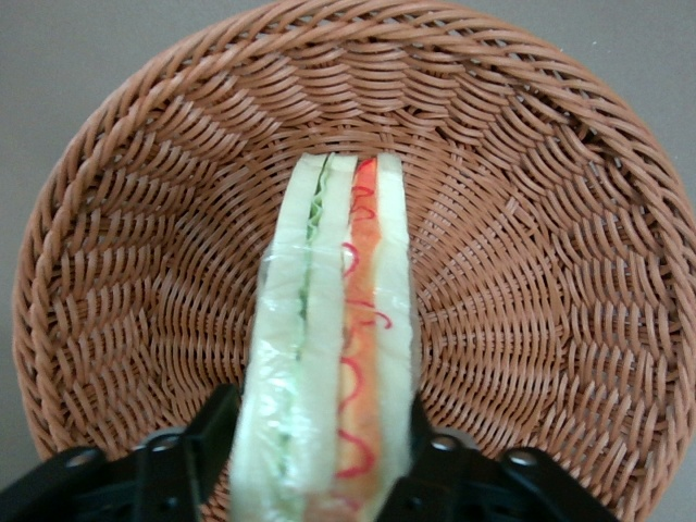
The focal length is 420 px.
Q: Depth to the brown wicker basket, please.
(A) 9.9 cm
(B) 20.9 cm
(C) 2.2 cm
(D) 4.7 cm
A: B
